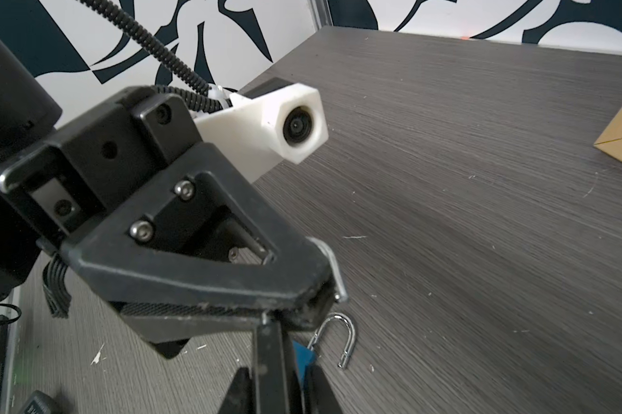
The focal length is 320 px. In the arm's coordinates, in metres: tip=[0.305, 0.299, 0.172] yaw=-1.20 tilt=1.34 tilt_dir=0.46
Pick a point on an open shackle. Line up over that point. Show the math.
Open shackle: at (343, 339)
Where the gripper would land: (276, 382)
Gap right in the picture ~ -0.002 m
Gap up in the picture ~ 0.082 m
Picture right, in the arm's axes = (cos(yaw), sin(yaw)) = (cos(-1.20), sin(-1.20)) = (0.362, -0.932)
Picture up, in the arm's axes = (-sin(yaw), cos(yaw)) = (0.932, 0.362)
Move = gap right * picture right + gap up * picture up = -0.002 * (0.362, -0.932) + 0.082 * (0.932, 0.362) = (0.076, 0.032) m
New position = tip + move = (0.305, 0.299) + (0.076, 0.032) = (0.381, 0.331) m
Length of the move = sqrt(0.076**2 + 0.032**2) = 0.082 m
Lined up before moving (within 0.02 m)? 0.082 >= 0.02, so no
